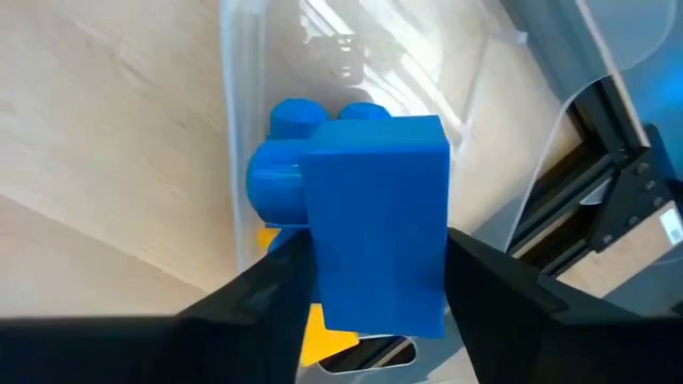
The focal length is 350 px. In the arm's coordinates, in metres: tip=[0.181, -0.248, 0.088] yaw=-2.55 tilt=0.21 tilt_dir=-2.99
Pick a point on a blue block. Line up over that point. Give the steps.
Blue block: pixel (374, 223)
Going straight down, the gripper lands at: (373, 251)
Gap right in the picture ≈ -0.005 m
Gap up in the picture ≈ 0.016 m
Picture right, in the arm's axes = (cos(yaw), sin(yaw)) = (cos(-2.55), sin(-2.55)) = (-0.830, -0.558)
Picture up, in the arm's axes = (-sin(yaw), cos(yaw)) = (0.558, -0.830)
Move = gap right * picture right + gap up * picture up = -0.005 * (-0.830, -0.558) + 0.016 * (0.558, -0.830) = (0.013, -0.010) m
Goal = tip + move = (0.181, -0.248) + (0.013, -0.010) = (0.194, -0.258) m
Length of the move = sqrt(0.013^2 + (-0.010)^2) = 0.016 m
Already lined up (within 0.02 m)? 0.016 < 0.02, so yes
